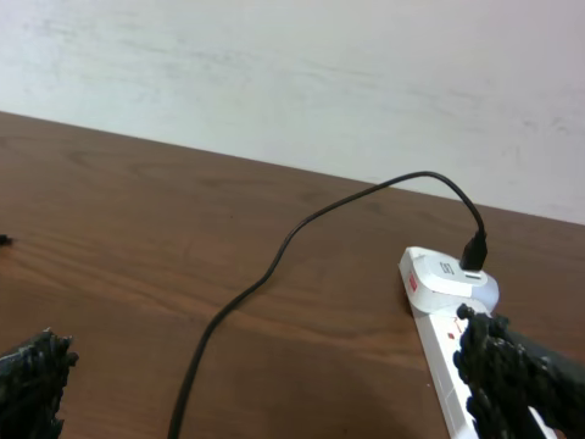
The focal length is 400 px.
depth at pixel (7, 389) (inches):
2.7
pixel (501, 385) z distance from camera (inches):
3.1
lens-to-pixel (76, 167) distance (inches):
19.6
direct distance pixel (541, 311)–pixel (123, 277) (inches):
16.3
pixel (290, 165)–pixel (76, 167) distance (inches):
12.2
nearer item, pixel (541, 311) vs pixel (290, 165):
pixel (541, 311)
